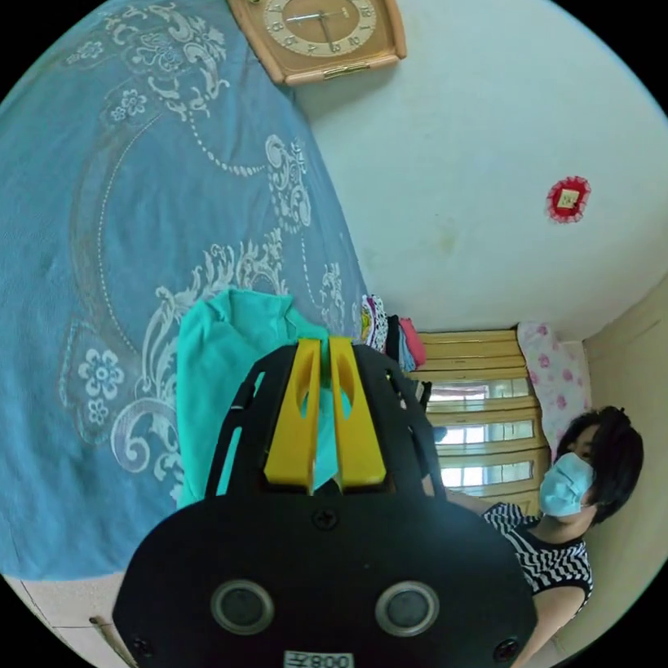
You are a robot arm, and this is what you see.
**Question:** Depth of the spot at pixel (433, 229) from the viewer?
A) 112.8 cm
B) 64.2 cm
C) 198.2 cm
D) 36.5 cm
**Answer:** A) 112.8 cm

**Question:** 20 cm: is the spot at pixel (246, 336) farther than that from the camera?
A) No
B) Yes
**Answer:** B) Yes

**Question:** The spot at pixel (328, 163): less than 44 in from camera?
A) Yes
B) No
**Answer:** A) Yes

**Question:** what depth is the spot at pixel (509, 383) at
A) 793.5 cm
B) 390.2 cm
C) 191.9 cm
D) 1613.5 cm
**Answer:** C) 191.9 cm

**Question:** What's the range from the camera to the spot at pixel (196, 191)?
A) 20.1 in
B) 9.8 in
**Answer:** B) 9.8 in

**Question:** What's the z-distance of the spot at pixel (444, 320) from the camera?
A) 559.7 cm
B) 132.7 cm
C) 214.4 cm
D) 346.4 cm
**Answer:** C) 214.4 cm

